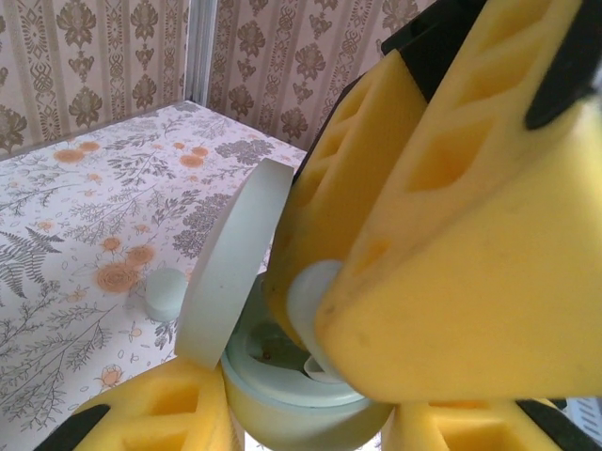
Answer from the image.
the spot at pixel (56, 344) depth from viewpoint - 0.33 m
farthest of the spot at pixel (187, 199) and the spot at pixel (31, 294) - the spot at pixel (187, 199)
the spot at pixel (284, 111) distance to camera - 0.83 m
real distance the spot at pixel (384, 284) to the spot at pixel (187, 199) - 0.54 m
